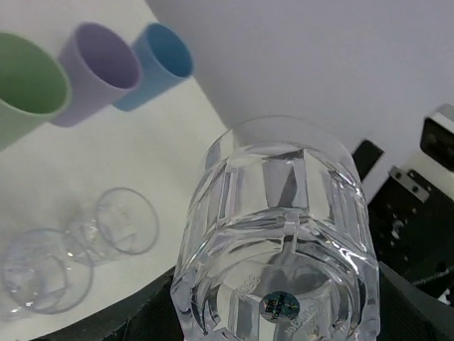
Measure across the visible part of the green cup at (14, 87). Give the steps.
Physical size ≈ 10.3 cm
Edge pixels: (14, 34), (14, 141)
Size in the image = 141 - 34 = 107 px
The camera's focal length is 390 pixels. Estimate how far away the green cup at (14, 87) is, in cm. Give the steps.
Distance = focal length × physical size / size in the image = 390 × 10.3 / 107 = 37.5 cm
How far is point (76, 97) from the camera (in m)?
0.463
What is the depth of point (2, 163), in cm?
44.6
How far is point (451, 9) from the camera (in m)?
0.653
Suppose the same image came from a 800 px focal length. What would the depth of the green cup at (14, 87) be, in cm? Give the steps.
Distance = focal length × physical size / size in the image = 800 × 10.3 / 107 = 77.0 cm
